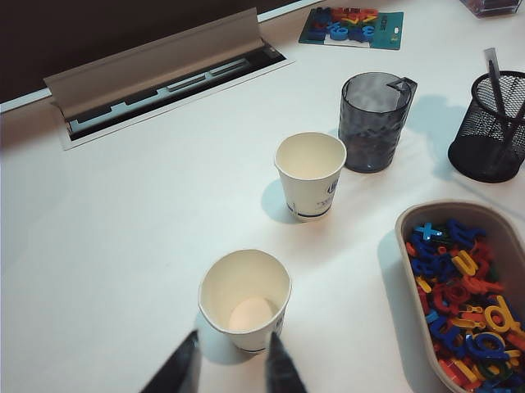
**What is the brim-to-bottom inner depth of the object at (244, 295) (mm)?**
78

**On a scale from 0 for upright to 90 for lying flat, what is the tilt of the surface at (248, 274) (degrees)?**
5

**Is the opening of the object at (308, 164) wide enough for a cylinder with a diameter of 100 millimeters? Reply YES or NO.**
NO

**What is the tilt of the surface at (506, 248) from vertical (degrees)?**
15

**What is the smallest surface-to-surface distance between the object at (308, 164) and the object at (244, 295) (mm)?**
86

